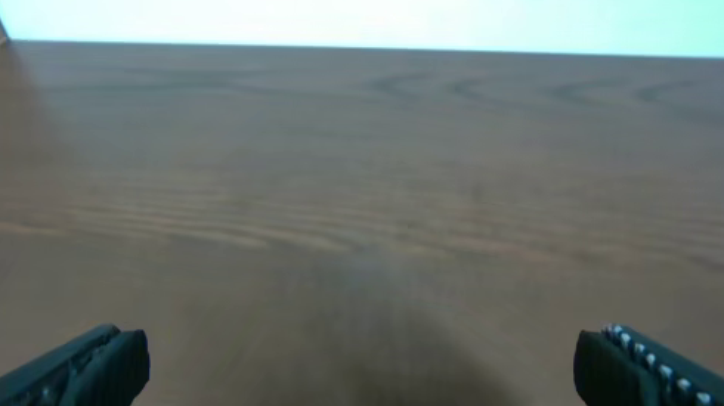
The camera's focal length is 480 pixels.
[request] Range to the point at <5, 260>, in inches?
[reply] ~13.7 in.
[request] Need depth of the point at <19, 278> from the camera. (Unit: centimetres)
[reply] ~33.6 cm.
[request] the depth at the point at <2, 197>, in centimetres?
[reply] ~40.2 cm.
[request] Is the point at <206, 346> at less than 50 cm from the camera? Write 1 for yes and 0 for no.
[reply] 1
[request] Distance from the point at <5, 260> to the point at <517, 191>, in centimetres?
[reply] ~39.6 cm.
